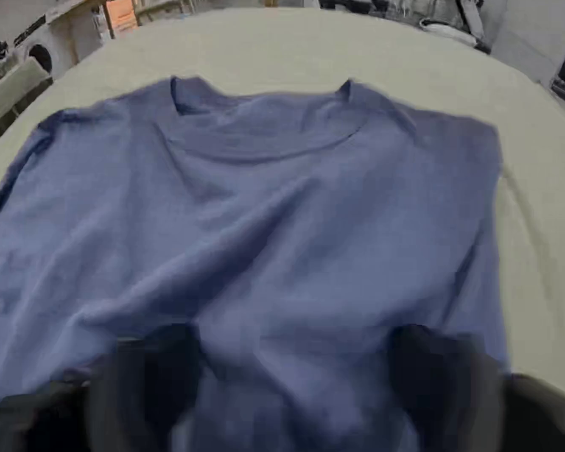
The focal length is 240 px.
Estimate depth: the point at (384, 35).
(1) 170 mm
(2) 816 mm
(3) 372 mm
3
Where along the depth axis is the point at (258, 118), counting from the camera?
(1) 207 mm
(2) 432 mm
1
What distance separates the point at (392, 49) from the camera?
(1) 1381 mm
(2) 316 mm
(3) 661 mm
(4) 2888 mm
2
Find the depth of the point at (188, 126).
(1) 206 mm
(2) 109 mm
1
